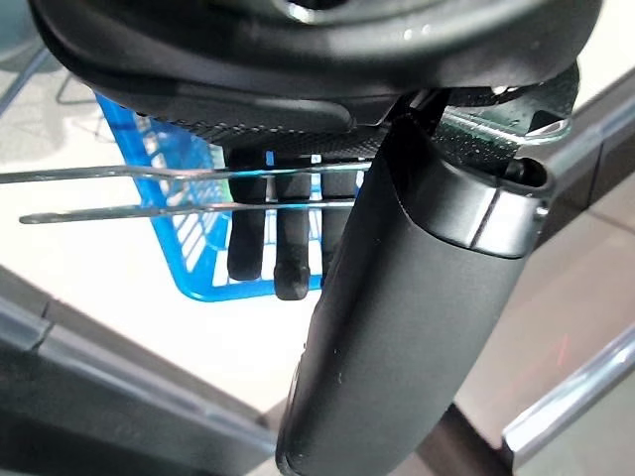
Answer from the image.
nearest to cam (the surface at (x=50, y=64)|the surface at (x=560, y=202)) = surface at (x=50, y=64)
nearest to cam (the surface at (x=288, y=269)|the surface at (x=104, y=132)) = surface at (x=288, y=269)
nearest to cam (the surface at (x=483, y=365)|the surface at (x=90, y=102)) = surface at (x=90, y=102)
